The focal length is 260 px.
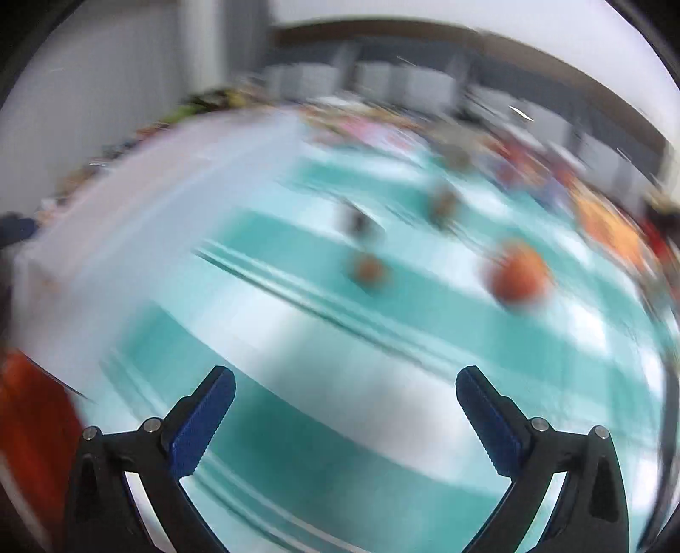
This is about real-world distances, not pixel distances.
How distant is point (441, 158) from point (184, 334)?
508mm

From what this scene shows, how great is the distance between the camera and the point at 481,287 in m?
0.246

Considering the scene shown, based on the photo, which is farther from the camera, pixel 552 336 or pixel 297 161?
pixel 297 161

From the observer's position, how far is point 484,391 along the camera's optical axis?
0.083 meters

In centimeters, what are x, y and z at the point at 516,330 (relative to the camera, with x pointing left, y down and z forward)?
(-16.7, 3.7, 21.3)

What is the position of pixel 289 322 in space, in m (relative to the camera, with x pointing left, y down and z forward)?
(0.047, 0.026, 0.220)

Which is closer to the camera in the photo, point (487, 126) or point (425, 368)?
point (425, 368)

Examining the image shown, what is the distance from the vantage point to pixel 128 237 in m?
0.182

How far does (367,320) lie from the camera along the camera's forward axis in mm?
222

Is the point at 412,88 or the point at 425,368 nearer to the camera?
the point at 425,368

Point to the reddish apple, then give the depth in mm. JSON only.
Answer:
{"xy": [518, 275], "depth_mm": 207}

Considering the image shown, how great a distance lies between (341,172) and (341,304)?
0.262 metres

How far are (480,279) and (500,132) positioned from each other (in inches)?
12.49

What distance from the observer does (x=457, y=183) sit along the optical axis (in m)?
0.387

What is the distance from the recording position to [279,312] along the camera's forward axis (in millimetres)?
227

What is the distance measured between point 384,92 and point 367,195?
3.491ft

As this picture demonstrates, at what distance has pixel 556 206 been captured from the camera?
364 mm

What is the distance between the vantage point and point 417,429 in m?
0.164
